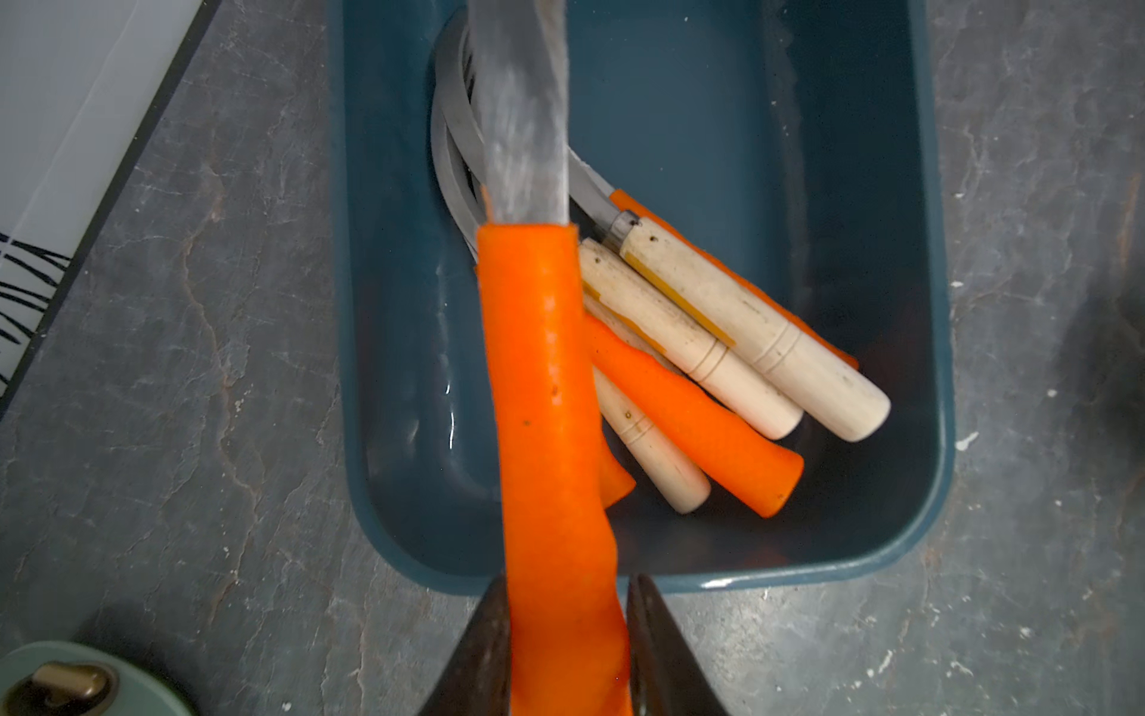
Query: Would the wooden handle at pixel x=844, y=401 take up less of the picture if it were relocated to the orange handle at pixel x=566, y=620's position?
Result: no
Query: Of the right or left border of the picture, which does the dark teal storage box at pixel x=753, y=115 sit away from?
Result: left
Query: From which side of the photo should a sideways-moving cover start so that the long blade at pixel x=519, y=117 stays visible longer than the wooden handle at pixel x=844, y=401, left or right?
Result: right
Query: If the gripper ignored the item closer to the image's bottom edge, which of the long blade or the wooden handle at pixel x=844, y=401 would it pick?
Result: the long blade
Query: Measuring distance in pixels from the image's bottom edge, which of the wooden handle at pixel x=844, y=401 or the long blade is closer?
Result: the wooden handle
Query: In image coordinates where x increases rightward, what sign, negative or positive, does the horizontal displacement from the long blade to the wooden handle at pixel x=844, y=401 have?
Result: positive
